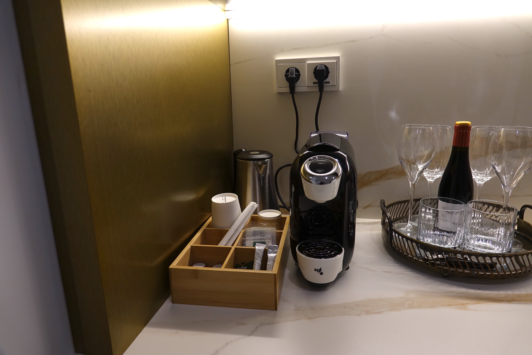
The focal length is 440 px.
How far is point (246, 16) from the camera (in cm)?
106.2
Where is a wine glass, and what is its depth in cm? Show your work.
Position in the image: (414, 163)
Edges: (407, 235), (418, 124)
Size in pixels = √((418 - 407)² + (235 - 124)²) = 112 px
Physical size ≈ 23.7 cm
Distance from the camera = focal length × physical size / size in pixels = 440 × 23.7 / 112 = 93.1 cm
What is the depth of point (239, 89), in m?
1.121
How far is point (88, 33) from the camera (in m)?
0.582
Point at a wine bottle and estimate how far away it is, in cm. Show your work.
Position in the image: (456, 180)
Edges: (447, 230), (464, 121)
Size in pixels = √((464 - 447)² + (230 - 121)²) = 110 px
Physical size ≈ 23.5 cm
Distance from the camera = focal length × physical size / size in pixels = 440 × 23.5 / 110 = 94.0 cm
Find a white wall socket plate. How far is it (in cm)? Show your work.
Position in the image: (307, 73)
Edges: (275, 75), (339, 71)
Size in pixels = √((339 - 275)² + (75 - 71)²) = 64 px
Physical size ≈ 15.7 cm
Distance from the camera = focal length × physical size / size in pixels = 440 × 15.7 / 64 = 107.9 cm
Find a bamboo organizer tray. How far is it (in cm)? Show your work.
Position in the image: (228, 276)
Edges: (170, 274), (285, 269)
Size in pixels = √((285 - 170)² + (274 - 269)²) = 115 px
Physical size ≈ 20.0 cm
Distance from the camera = focal length × physical size / size in pixels = 440 × 20.0 / 115 = 76.5 cm
